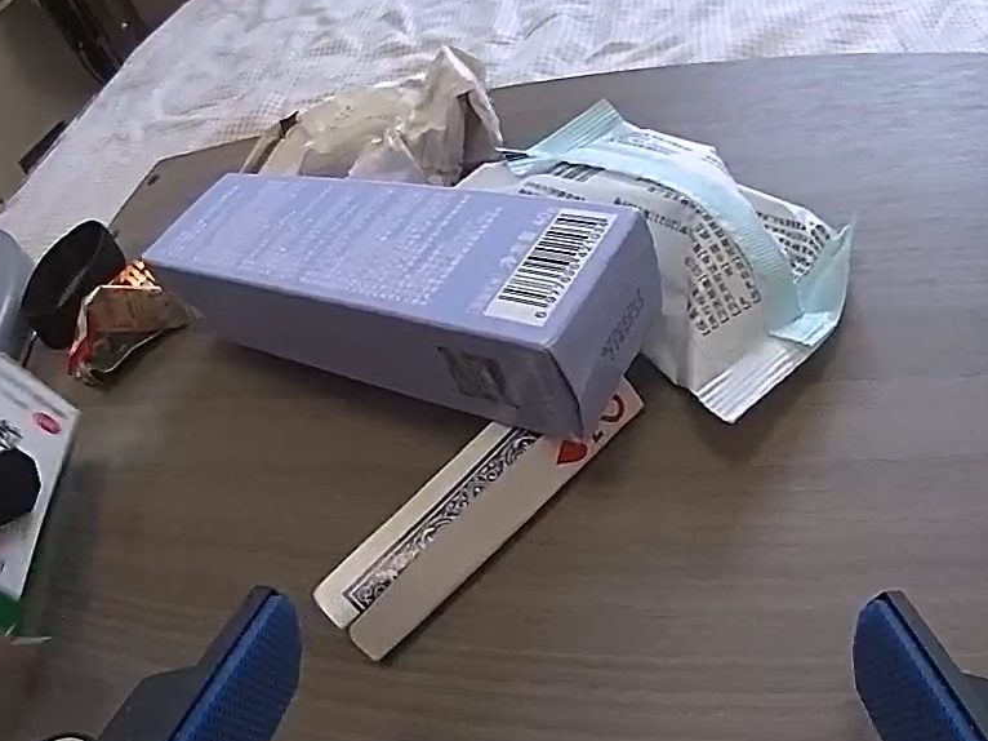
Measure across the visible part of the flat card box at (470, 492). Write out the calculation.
Actual size: about 2.2 cm
Endpoints: (445, 465), (512, 537)
Size in the image = sqrt((512 - 445)^2 + (537 - 465)^2) = 98 px
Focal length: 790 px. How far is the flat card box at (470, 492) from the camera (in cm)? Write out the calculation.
Distance = focal length * actual size / size in the image = 790 * 2.2 / 98 = 17.7 cm
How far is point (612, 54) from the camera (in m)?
0.510
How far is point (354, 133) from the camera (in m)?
0.250
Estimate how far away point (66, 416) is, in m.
0.202
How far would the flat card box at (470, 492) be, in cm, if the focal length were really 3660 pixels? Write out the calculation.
Distance = focal length * actual size / size in the image = 3660 * 2.2 / 98 = 82.2 cm
